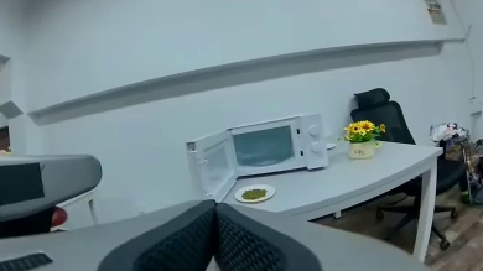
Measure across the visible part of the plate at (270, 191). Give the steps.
Physical size ≈ 14.1 cm
Edge pixels: (235, 194), (273, 194)
Apparent size = 273 − 235 = 38 px
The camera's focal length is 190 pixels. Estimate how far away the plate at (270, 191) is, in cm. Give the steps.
Depth = focal length × physical size ÷ apparent size = 190 × 14.1 ÷ 38 = 70.5 cm
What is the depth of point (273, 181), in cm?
77.0
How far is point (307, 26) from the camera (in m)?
1.41
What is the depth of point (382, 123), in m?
1.30
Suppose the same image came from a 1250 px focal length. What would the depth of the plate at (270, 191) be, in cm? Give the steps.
Depth = focal length × physical size ÷ apparent size = 1250 × 14.1 ÷ 38 = 463.8 cm
